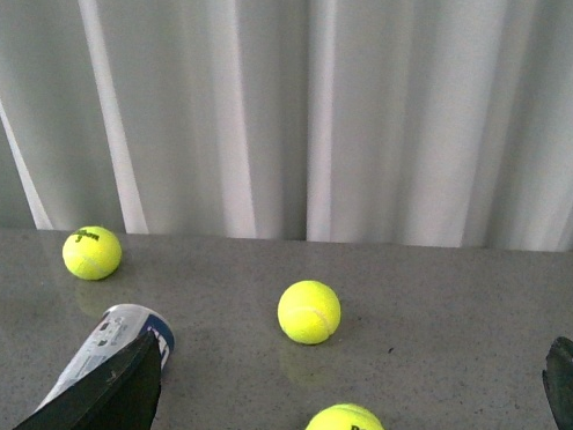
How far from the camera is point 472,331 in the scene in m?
0.509

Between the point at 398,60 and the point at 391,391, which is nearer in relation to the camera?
the point at 391,391

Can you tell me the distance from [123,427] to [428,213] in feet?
2.065

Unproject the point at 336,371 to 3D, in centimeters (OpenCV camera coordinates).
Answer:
(5.0, 15.9, 45.6)

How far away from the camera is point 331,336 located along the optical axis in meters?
0.502

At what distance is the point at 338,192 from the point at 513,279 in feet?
0.869

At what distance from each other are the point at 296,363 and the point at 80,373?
204 mm

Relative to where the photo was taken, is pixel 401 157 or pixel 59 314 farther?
pixel 401 157

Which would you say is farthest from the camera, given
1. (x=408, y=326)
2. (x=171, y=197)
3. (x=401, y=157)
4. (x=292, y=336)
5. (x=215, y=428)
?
(x=171, y=197)

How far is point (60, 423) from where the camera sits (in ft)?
0.230

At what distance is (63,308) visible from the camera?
558 millimetres

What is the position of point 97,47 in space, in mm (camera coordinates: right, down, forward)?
(-225, -200, 572)

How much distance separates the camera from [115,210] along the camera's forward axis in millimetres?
726

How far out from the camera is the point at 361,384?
17.32 inches

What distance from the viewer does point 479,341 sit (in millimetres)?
493

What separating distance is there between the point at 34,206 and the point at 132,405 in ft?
2.329

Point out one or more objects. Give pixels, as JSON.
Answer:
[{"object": "tennis can", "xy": [111, 343]}]

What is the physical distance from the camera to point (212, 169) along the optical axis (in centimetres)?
67.0
